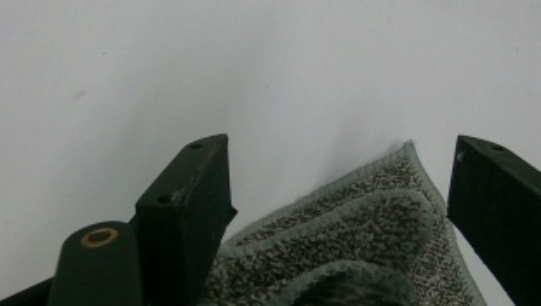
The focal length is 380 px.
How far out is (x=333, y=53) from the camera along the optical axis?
0.601ft

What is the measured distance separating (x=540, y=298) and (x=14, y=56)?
0.689 feet

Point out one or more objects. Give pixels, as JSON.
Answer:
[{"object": "cloth", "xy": [357, 258]}]

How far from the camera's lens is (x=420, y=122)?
0.18 metres

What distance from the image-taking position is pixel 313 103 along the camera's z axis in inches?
6.94

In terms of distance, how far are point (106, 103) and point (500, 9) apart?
20.9 cm

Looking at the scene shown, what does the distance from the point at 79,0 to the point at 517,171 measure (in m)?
0.20

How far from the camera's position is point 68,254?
0.07 m

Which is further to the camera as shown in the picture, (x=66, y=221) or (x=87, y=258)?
(x=66, y=221)

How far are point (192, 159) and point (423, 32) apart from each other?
0.15 m

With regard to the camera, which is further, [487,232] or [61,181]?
[61,181]

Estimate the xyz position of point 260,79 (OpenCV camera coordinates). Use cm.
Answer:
(-0.4, -3.5, 17.8)

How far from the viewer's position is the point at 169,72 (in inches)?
6.99

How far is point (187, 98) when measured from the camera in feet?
0.57

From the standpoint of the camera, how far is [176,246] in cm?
7.2

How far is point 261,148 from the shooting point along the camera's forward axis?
0.557ft

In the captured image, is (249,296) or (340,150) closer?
(249,296)

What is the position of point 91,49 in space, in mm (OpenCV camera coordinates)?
(-81, -48, 179)
